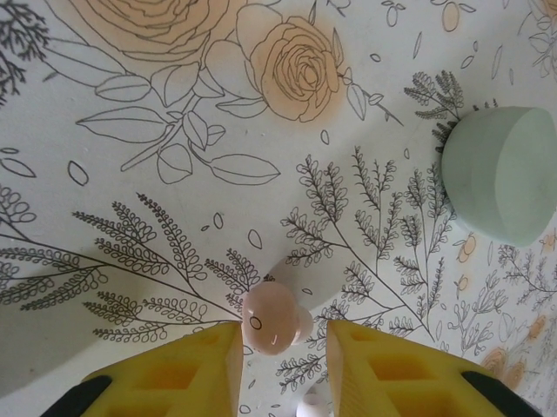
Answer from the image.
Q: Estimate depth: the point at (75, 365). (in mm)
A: 82
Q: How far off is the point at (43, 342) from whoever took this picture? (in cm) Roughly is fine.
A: 8
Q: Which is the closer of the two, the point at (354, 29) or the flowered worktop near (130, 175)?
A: flowered worktop near (130, 175)
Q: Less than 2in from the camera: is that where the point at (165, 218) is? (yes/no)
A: No
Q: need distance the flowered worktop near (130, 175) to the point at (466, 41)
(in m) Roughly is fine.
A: 0.12
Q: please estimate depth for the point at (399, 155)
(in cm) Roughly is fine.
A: 12
